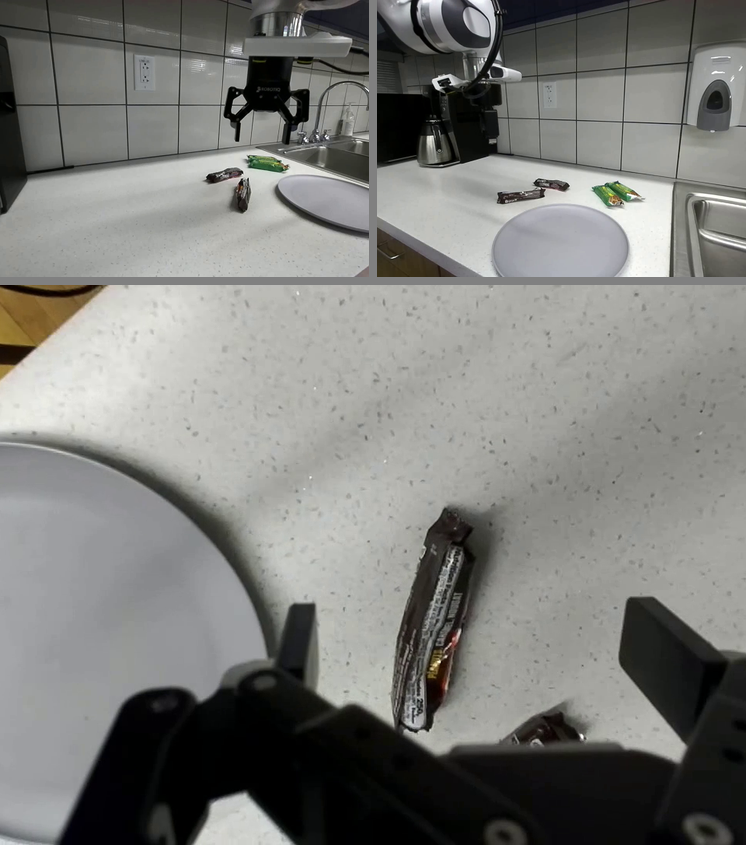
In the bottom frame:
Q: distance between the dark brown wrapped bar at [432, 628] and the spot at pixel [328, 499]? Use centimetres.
about 9.2 centimetres

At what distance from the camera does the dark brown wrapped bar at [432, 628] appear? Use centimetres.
about 31.3 centimetres

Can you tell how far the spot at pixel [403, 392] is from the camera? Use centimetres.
about 29.5 centimetres

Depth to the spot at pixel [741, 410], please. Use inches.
about 11.9 inches

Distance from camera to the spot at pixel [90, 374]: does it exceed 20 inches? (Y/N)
N

